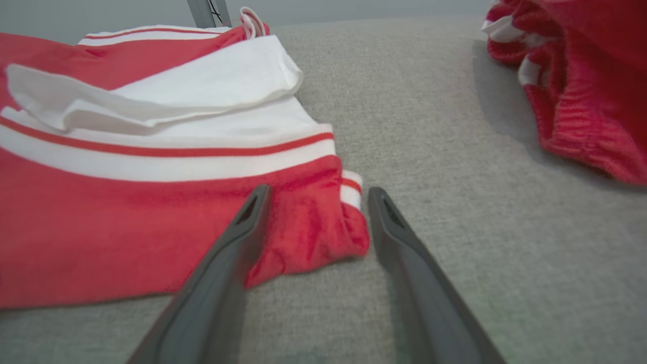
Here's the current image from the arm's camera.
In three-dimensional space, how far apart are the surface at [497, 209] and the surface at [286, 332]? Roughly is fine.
Roughly 90 millimeters.

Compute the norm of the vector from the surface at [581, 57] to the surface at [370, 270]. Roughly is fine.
Roughly 118 millimeters.

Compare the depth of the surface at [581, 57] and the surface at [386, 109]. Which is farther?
The surface at [386, 109].

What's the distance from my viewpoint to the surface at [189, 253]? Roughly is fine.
Roughly 85 millimeters.

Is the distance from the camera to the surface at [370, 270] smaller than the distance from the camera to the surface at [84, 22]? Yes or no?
Yes.

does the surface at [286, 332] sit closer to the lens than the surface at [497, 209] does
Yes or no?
Yes.

